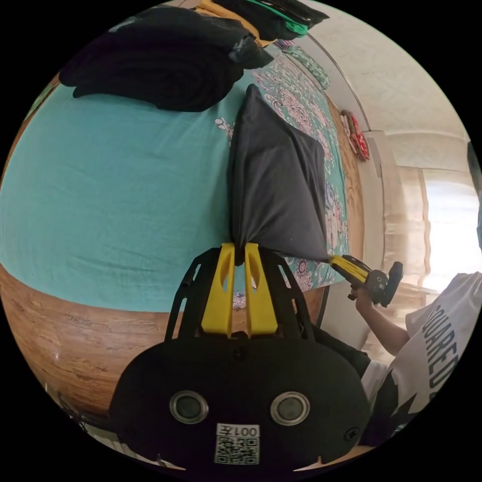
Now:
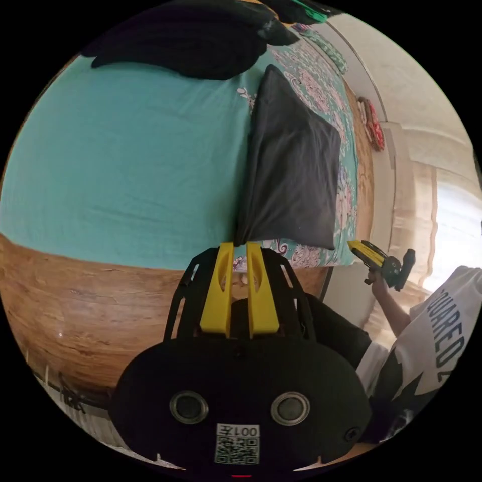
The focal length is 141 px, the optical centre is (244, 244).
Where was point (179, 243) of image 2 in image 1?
[161, 289]
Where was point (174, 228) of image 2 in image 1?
[155, 274]
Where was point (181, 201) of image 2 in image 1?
[160, 248]
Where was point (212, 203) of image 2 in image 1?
[191, 246]
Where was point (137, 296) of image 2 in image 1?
[131, 325]
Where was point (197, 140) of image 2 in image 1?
[173, 181]
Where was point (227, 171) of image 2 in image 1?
[205, 211]
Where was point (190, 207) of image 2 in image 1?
[169, 252]
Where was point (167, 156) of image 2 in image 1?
[143, 202]
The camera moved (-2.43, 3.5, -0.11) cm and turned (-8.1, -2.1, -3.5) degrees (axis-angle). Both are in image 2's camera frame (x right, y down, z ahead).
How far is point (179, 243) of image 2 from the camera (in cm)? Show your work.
In image 1: (161, 289)
Lens distortion: too large to triangulate
Estimated depth ≈ 20.5 cm
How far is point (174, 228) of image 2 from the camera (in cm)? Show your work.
In image 1: (155, 274)
Lens distortion: too large to triangulate
Estimated depth ≈ 19.6 cm
